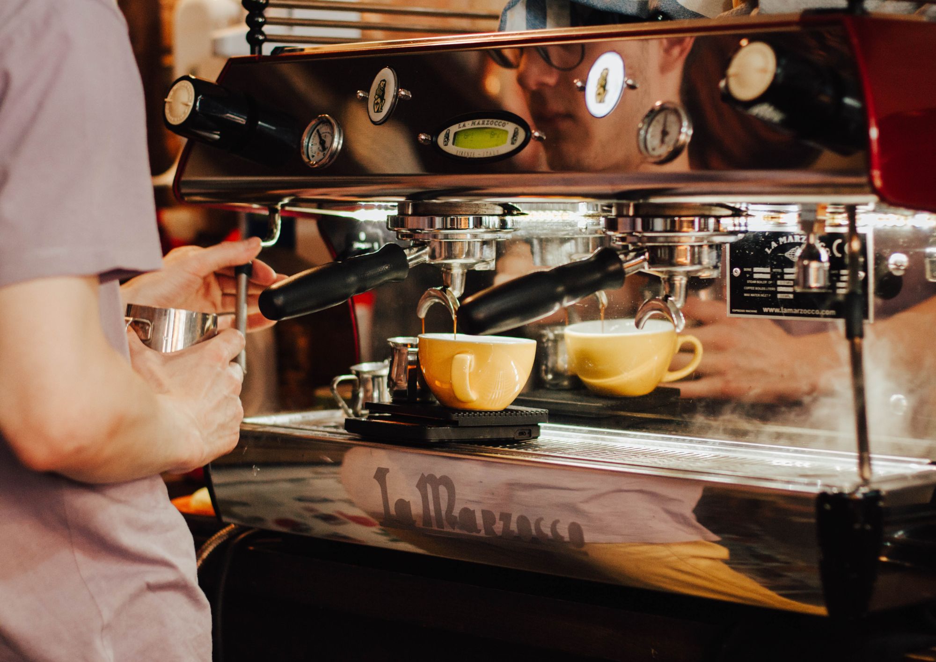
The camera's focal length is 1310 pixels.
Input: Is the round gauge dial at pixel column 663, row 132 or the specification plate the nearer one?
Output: round gauge dial
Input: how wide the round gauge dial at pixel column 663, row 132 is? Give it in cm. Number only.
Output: 5
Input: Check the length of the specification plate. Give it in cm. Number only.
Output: 15
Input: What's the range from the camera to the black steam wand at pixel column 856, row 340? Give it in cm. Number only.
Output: 110
